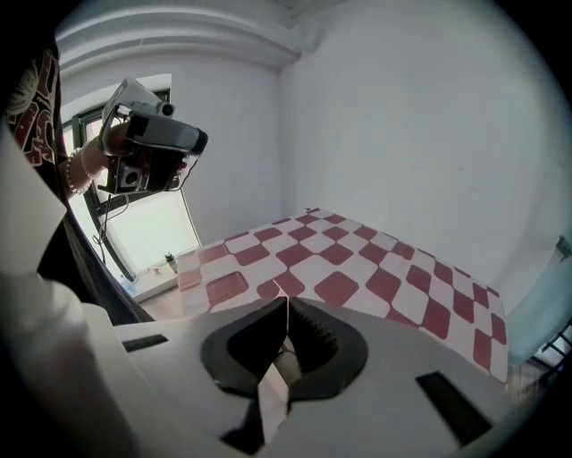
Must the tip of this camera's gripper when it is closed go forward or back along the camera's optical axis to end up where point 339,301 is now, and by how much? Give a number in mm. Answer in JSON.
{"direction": "forward", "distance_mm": 117}

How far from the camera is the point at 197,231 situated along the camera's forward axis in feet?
3.680

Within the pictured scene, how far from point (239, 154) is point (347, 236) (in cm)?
119.1

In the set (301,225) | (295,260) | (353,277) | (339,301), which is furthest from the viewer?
(301,225)

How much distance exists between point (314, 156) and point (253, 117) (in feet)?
2.307

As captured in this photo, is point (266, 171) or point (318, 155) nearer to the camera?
point (318, 155)

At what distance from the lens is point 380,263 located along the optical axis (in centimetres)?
30.2

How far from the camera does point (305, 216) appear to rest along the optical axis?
555mm

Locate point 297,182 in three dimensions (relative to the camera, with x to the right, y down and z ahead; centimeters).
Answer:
(10.5, -49.3, 137.9)

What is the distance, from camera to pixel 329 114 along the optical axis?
0.855 metres

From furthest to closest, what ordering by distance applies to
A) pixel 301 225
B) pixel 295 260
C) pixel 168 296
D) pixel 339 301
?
pixel 168 296 → pixel 301 225 → pixel 295 260 → pixel 339 301

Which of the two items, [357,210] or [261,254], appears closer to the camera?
[261,254]

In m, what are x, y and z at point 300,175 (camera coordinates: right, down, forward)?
(0.137, -0.536, 1.310)

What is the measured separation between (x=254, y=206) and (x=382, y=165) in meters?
1.237

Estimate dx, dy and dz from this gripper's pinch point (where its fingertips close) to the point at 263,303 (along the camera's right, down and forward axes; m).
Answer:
(-0.012, 0.005, -0.011)

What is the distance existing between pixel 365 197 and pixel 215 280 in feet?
3.451

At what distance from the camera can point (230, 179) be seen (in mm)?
1159

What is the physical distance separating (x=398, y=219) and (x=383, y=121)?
0.668m

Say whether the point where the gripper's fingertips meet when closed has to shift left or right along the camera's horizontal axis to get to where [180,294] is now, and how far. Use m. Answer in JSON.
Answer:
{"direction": "left", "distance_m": 0.220}

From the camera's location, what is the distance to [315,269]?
30.0cm

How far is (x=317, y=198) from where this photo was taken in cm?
126.2

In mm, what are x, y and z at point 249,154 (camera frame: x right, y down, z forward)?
(-362, -722, 1190)

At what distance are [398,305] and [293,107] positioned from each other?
1572mm

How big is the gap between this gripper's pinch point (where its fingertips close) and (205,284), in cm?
23.8

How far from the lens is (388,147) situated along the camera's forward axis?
67.5 cm

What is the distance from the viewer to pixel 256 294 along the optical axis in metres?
0.243

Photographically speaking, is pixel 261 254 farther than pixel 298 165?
No
